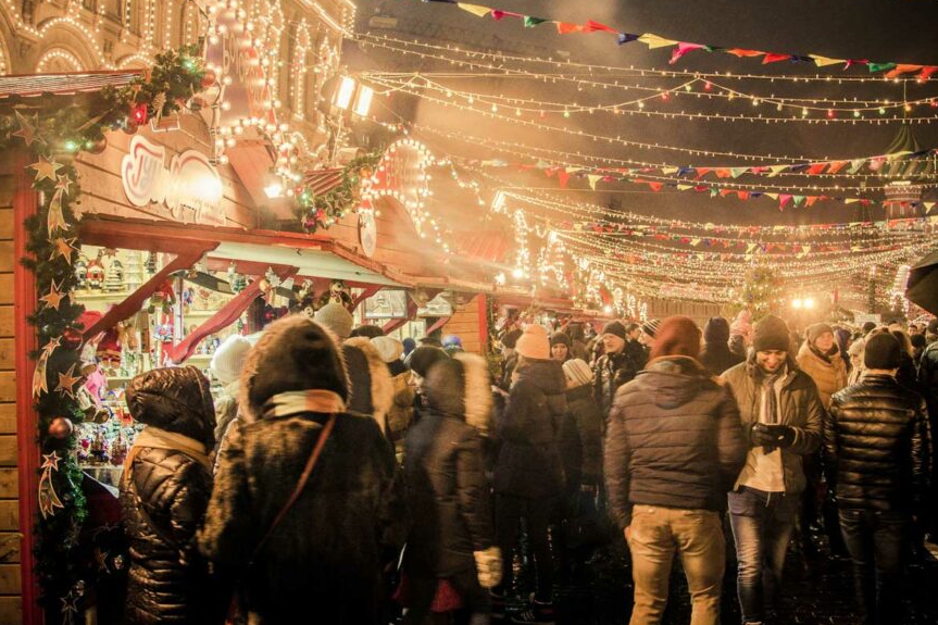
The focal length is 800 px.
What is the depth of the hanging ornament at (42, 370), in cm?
480.1
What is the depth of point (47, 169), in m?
4.875
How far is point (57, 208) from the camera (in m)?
4.930
